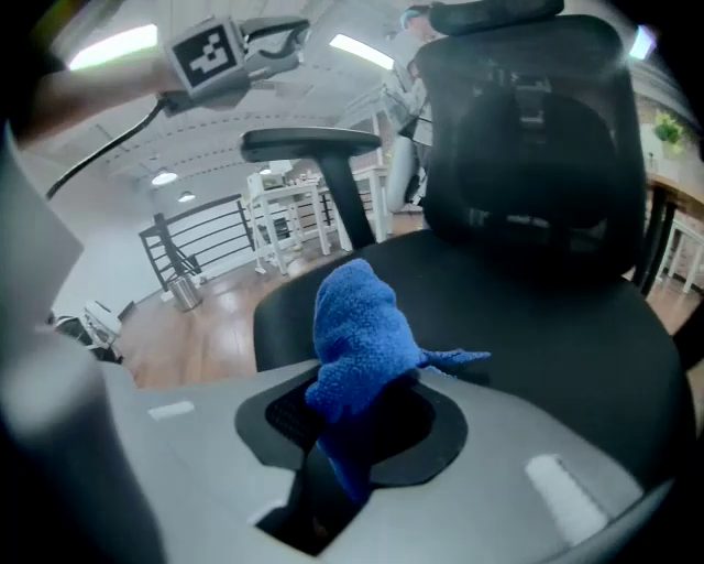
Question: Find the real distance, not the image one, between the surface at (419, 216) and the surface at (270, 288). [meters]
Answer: 2.458 m

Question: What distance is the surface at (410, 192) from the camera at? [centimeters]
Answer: 80.7 cm

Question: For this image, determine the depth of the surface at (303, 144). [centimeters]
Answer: 19.8 cm

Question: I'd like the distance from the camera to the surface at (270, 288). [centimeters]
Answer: 123.5 cm

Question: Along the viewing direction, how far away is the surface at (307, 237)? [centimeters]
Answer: 246.1 cm

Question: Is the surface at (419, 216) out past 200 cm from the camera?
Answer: yes

